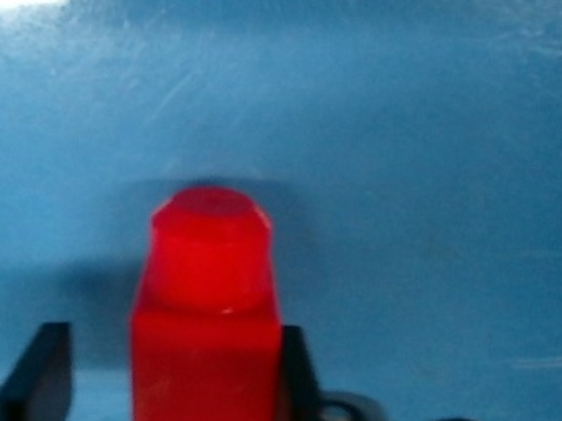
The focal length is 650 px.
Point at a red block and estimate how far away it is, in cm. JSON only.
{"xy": [205, 350], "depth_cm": 13.1}
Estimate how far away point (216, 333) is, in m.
0.130
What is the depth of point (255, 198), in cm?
15.4
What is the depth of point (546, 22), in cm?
14.2
